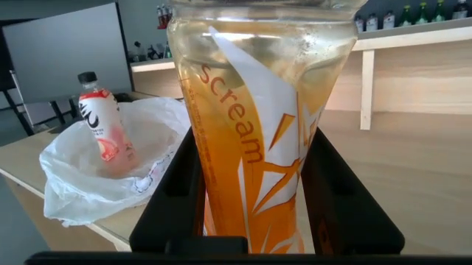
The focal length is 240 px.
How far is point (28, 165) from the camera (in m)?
0.70
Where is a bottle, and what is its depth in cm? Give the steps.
Location: (99, 107)
Edges: (83, 72), (128, 172)
Size in the image = sqrt((128 - 83)^2 + (172 - 72)^2) = 110 px
Real size: about 21.3 cm
Depth = focal length * real size / size in the image = 240 * 21.3 / 110 = 46.5 cm
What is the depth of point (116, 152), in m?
0.49
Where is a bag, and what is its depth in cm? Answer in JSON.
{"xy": [85, 196], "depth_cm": 39.7}
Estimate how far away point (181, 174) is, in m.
0.09
